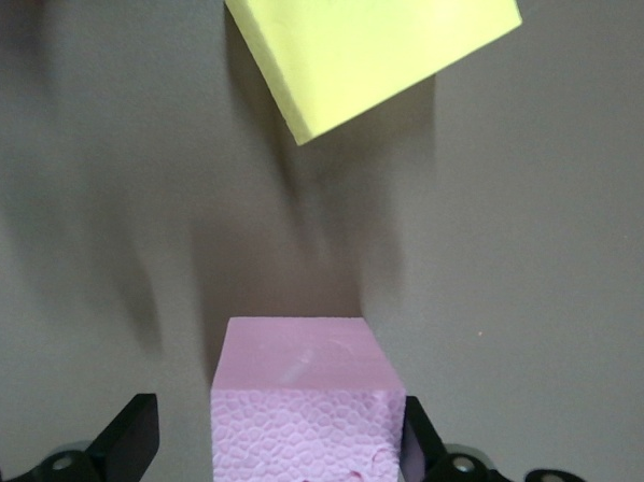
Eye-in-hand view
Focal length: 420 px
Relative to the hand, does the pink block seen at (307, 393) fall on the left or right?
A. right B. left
A
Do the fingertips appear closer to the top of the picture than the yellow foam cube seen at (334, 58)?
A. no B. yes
A
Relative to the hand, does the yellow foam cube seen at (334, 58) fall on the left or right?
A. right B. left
A
